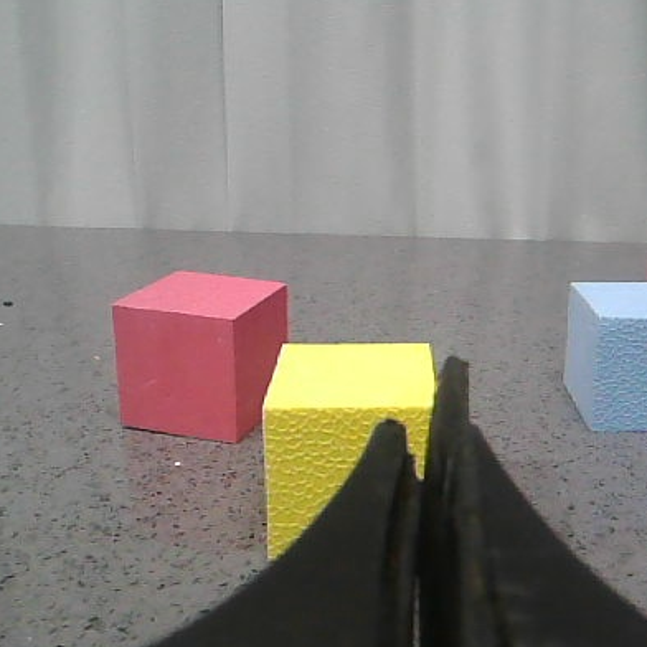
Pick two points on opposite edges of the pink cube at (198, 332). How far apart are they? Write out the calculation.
Actual size: about 8.0 cm
Edges: (187, 435), (205, 274)
Size in the image = sqrt((205 - 187)^2 + (435 - 274)^2) = 162 px
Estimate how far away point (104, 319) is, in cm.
53.9
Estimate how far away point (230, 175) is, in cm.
78.2
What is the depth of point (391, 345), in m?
0.33
